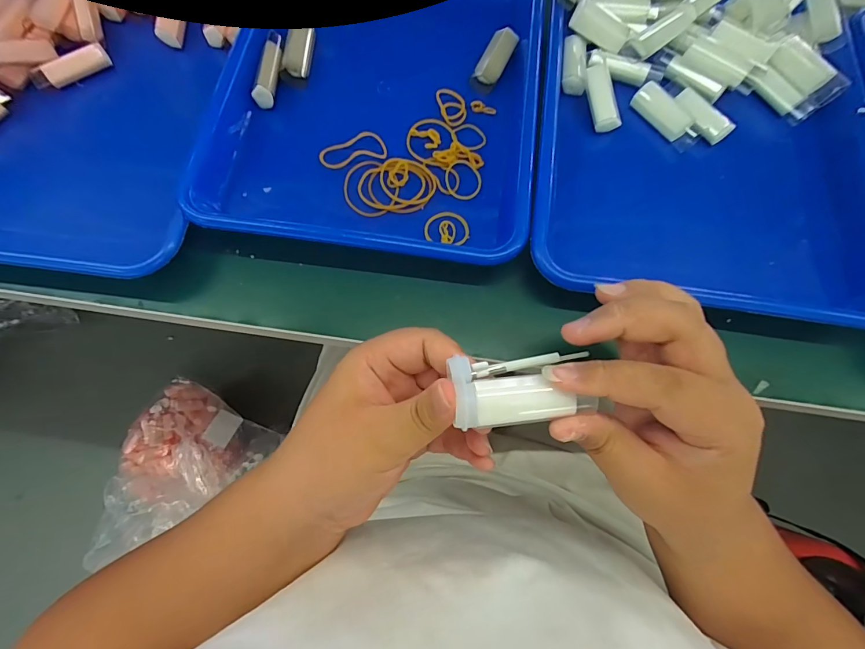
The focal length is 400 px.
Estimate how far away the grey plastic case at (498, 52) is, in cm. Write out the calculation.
Edges: (511, 28), (481, 84)
Actual span ≈ 5.4 cm
Apparent span = √((511 - 481)² + (84 - 28)²) = 64 px
Distance from the camera = focal length × actual span / apparent span = 400 × 5.4 / 64 = 33.8 cm
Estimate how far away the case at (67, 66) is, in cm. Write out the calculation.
Edges: (34, 84), (106, 52)
Actual span ≈ 6.6 cm
Apparent span = √((106 - 34)² + (84 - 52)²) = 79 px
Distance from the camera = focal length × actual span / apparent span = 400 × 6.6 / 79 = 33.4 cm
